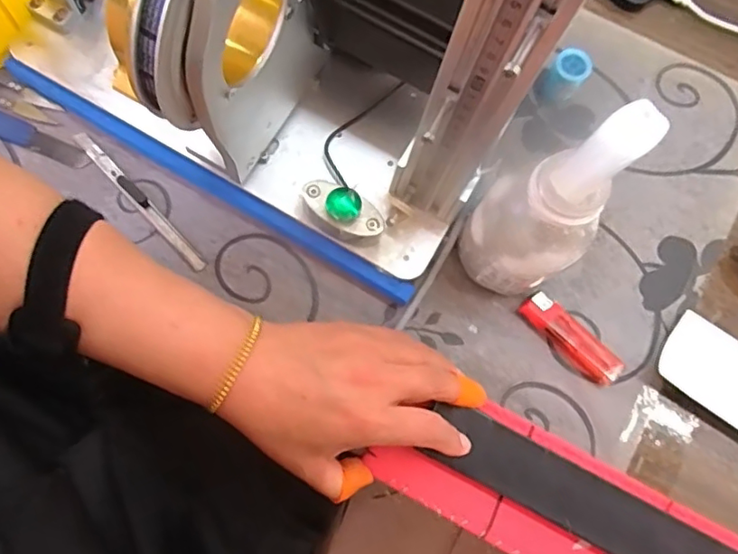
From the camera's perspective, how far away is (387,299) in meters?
0.417

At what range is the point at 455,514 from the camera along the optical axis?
372mm

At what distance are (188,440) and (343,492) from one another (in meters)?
0.114

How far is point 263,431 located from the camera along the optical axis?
328 millimetres

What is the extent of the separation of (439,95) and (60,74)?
307 mm

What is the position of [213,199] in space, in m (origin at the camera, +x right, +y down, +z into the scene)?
(-0.117, -0.058, 0.426)

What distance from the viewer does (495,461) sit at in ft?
1.243

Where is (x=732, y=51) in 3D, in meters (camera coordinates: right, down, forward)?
(0.295, -0.184, 0.500)

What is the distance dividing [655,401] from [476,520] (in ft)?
0.503

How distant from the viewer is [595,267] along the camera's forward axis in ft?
1.440

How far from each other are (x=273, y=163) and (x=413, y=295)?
138mm

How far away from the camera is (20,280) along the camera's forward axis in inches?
11.24

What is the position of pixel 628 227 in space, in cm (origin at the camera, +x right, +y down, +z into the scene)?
(19.3, -3.7, 44.9)

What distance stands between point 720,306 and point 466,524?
0.245 m

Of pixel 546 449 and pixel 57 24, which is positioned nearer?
pixel 546 449

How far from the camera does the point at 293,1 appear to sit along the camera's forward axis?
12.66 inches

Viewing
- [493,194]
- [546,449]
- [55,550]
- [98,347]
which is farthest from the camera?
[546,449]

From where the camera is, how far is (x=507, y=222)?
0.348 m

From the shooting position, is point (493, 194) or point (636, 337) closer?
point (493, 194)

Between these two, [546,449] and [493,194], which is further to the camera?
[546,449]

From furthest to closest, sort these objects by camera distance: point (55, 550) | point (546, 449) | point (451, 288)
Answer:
point (451, 288) → point (546, 449) → point (55, 550)

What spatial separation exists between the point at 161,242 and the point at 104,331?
12.7 centimetres

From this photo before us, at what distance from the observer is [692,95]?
1.597 feet
